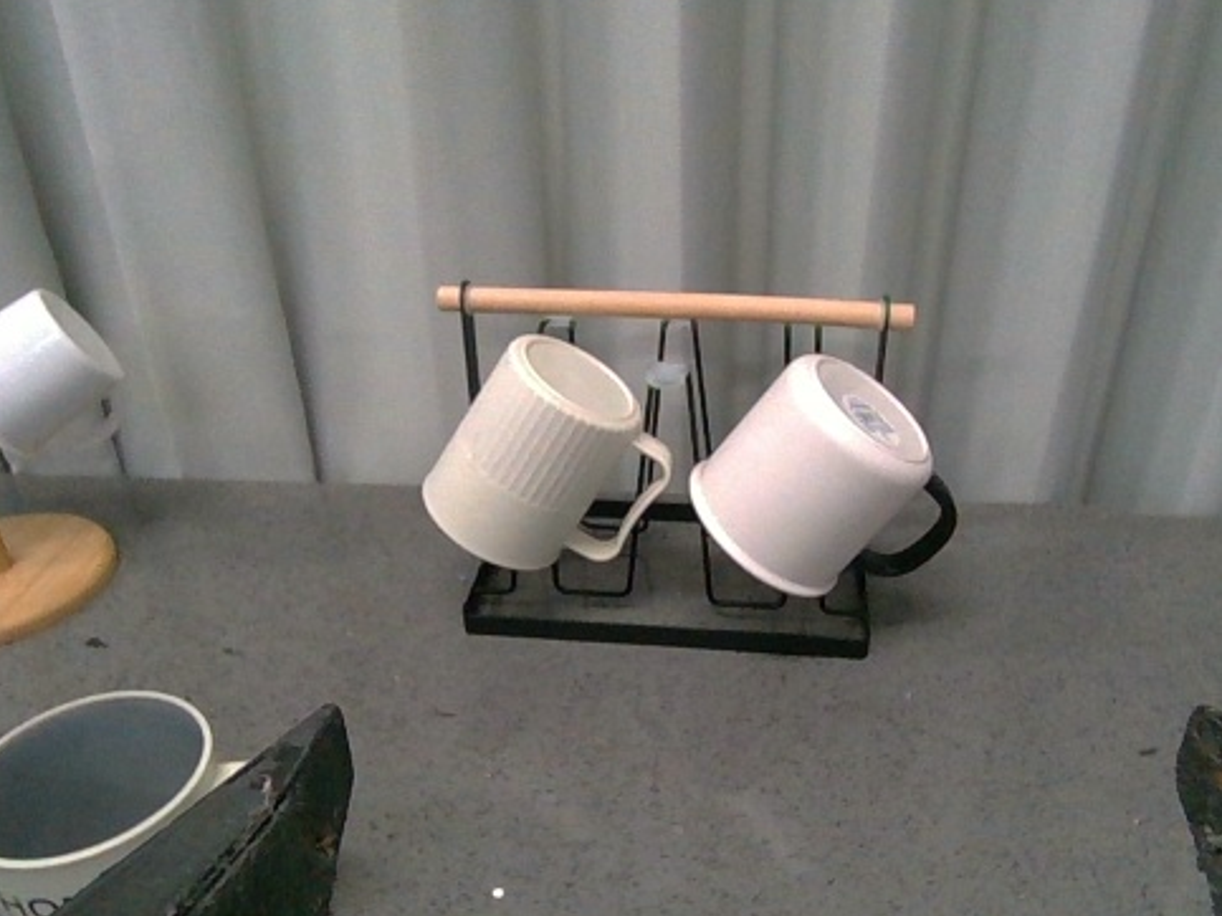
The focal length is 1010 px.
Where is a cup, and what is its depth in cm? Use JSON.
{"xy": [826, 456], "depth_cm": 46.2}
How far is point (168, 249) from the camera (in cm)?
62.5
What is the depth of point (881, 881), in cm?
42.3
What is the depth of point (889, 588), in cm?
61.0
